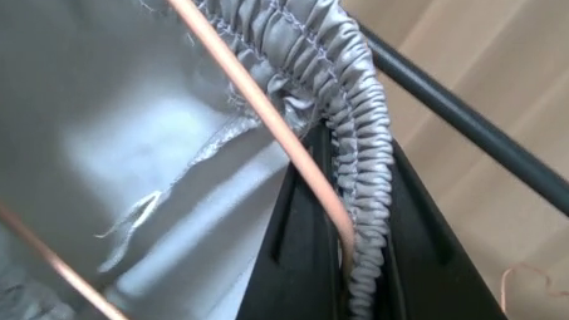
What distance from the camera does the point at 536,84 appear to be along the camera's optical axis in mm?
514

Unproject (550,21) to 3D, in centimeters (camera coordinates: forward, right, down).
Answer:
(48.1, 33.5, -17.4)

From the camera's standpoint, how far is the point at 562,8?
47.0 cm

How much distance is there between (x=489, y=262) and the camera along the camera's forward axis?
0.649m

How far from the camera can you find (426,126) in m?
0.627

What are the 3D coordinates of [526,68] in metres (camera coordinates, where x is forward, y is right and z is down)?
(0.516, 0.324, -0.123)

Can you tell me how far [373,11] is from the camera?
57.3 centimetres

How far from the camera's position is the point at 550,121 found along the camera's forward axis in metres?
0.520

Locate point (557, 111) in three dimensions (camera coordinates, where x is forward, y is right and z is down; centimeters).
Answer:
(51.2, 36.4, -6.5)

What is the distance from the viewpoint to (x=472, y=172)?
598 millimetres

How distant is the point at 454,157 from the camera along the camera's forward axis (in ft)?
1.999

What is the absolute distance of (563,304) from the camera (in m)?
0.624
